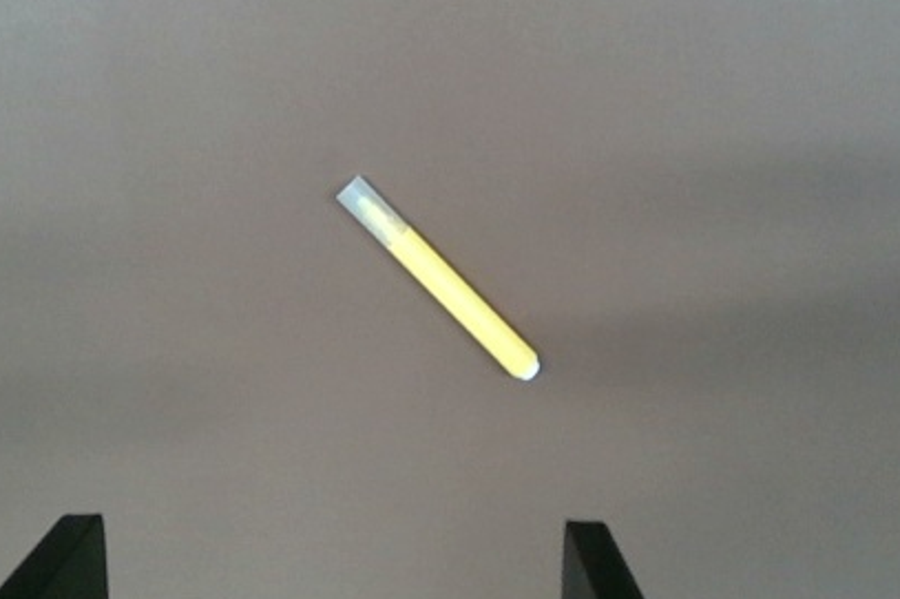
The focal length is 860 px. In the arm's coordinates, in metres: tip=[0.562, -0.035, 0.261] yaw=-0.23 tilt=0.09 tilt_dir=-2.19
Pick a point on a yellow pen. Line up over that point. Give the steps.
Yellow pen: at (438, 284)
Going straight down, the gripper lands at: (389, 251)
Offset right in the picture ≈ 0.023 m
Offset up in the picture ≈ -0.016 m
Picture right, in the arm's axes = (cos(yaw), sin(yaw)) = (cos(-0.23), sin(-0.23)) = (0.974, -0.228)
Picture up, in the arm's axes = (-sin(yaw), cos(yaw)) = (0.228, 0.974)
Move = offset right · picture right + offset up · picture up = 0.023 · (0.974, -0.228) + (-0.016) · (0.228, 0.974) = (0.019, -0.021) m
Goal = tip + move = (0.562, -0.035) + (0.019, -0.021) = (0.581, -0.056) m
Length of the move = √(0.019² + (-0.021)²) = 0.028 m
Lined up before the move (within 0.02 m)? 0.028 ≥ 0.02, so no
